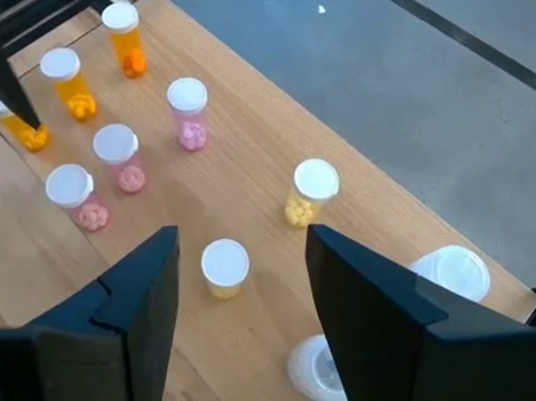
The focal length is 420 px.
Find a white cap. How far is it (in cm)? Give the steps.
Location: (68, 184)
Edges: (53, 201), (84, 170)
Size in the image = √((84 - 53)² + (201 - 170)²) = 44 px
Actual size ≈ 2.6 cm
Depth = focal length × actual size / size in the image = 420 × 2.6 / 44 = 24.8 cm
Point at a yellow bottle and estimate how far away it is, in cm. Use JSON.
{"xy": [61, 64], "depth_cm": 29.4}
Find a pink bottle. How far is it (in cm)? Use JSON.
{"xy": [185, 90], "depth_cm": 27.9}
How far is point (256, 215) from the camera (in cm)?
30.5
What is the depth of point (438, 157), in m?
1.44
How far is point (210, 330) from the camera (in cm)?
27.2
